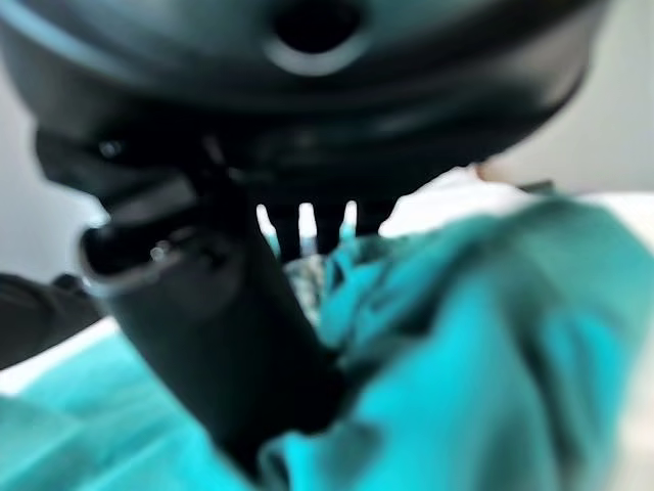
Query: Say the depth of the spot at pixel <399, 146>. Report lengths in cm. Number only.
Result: 6.1
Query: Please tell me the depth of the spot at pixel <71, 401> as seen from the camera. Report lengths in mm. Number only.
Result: 103
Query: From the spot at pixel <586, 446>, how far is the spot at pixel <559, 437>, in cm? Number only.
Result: 0.8
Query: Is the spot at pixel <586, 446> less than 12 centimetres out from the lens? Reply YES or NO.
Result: YES
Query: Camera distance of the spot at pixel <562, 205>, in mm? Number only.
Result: 133
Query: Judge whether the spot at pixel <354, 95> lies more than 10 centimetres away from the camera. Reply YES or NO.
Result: NO
